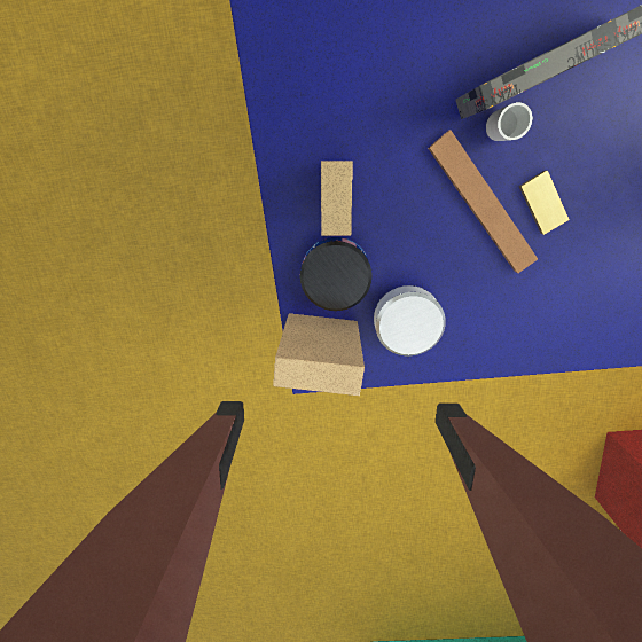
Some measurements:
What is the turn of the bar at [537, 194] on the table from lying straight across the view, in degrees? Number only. 56
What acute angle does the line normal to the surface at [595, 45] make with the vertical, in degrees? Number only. 0
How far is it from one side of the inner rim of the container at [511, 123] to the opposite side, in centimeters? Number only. 2.9
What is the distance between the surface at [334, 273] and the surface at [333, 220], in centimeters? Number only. 8.7
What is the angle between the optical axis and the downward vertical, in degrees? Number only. 22
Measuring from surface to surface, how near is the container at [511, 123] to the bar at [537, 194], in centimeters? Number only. 5.3
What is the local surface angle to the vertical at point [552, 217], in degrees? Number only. 90
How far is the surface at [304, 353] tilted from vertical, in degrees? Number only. 0
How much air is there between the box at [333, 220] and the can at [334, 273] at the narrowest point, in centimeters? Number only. 1.6
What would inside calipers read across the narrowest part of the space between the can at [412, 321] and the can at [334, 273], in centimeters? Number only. 2.5
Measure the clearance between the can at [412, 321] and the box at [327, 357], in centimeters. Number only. 2.1
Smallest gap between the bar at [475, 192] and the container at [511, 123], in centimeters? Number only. 3.0
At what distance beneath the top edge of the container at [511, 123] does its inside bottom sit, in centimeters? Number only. 2.7
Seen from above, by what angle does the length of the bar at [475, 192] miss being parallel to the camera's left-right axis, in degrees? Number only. 49
